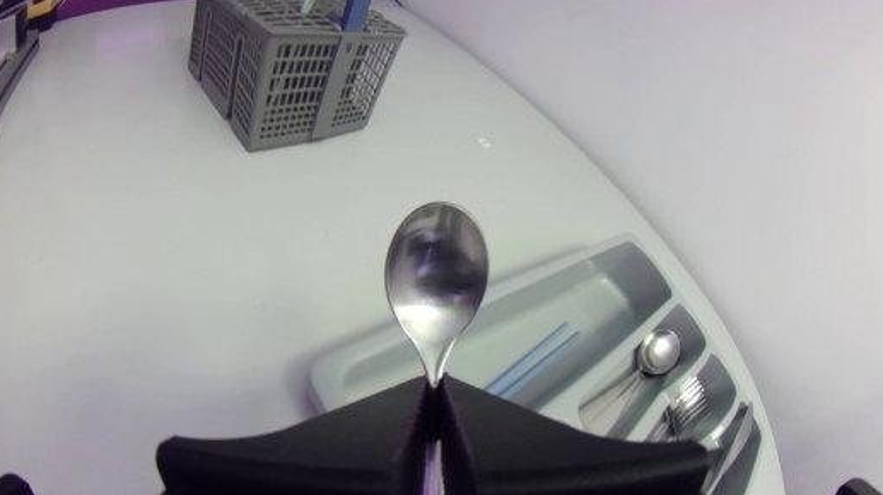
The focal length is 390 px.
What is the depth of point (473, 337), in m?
0.279
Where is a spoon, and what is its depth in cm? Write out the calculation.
Location: (436, 275)
Opposite edges: (386, 266), (475, 314)
Apparent size = √((475 - 386)² + (314 - 266)²) = 101 px
Actual size ≈ 2.7 cm
Depth = focal length · actual size / apparent size = 390 · 2.7 / 101 = 10.4 cm
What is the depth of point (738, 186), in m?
0.467
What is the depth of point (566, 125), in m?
0.675
